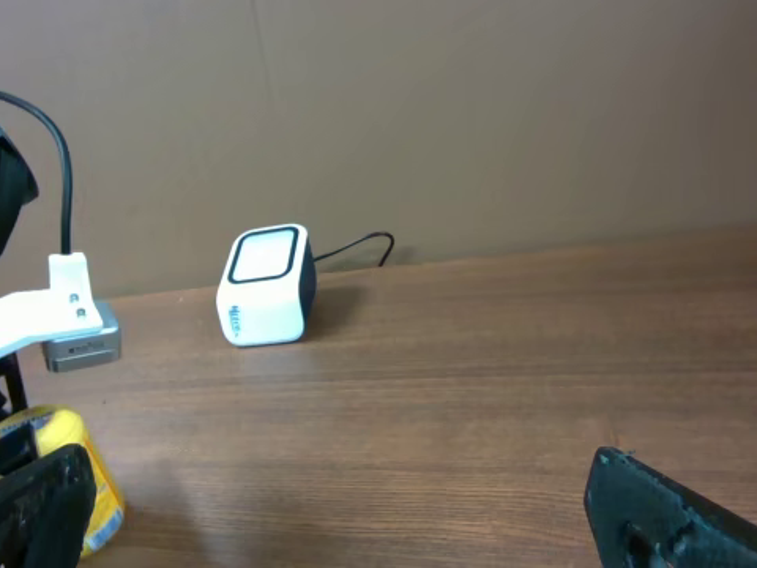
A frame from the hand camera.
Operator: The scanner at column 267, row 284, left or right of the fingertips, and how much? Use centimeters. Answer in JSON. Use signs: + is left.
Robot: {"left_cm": 7.7}
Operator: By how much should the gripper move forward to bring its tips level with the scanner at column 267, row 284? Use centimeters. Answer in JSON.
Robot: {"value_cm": 39.6}
